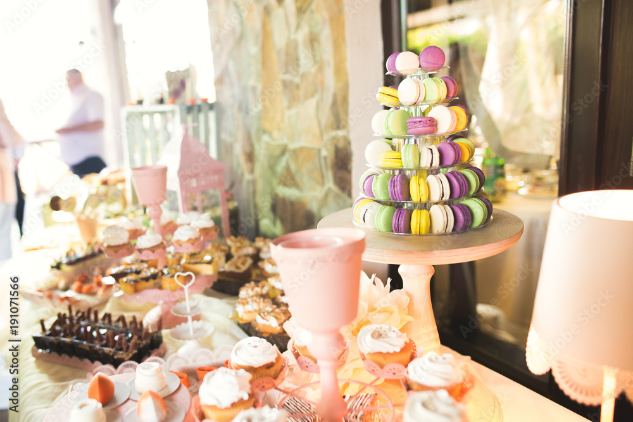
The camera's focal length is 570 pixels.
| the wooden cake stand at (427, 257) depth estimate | 0.795 m |
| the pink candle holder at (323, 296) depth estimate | 0.608 m |
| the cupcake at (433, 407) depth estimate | 0.596 m |
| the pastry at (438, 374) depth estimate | 0.673 m |
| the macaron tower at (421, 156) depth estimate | 0.881 m |
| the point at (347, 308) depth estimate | 0.625 m |
